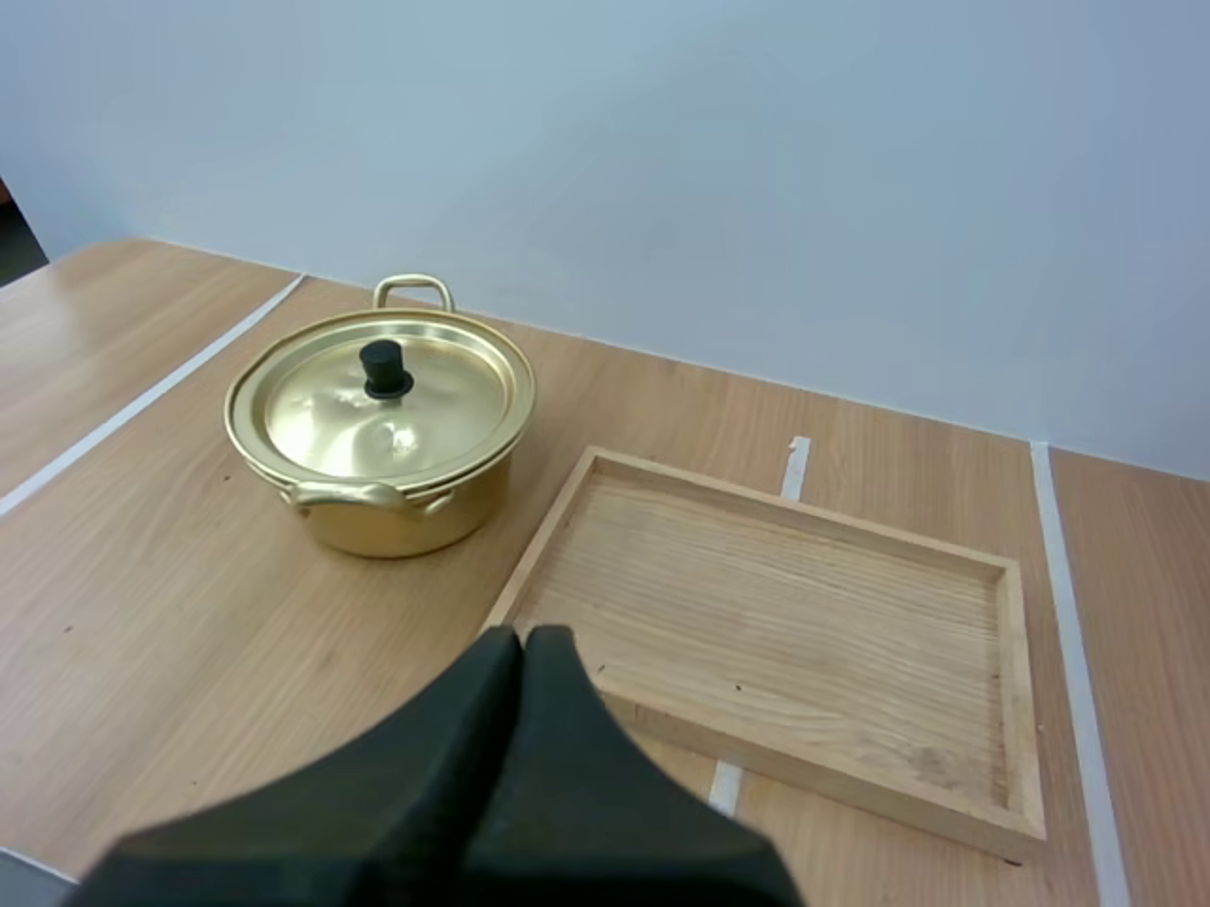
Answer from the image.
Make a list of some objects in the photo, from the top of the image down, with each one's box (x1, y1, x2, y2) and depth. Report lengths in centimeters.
gold pot with lid: [225, 274, 537, 557]; 37.1 cm
wooden tray: [488, 448, 1046, 860]; 36.2 cm

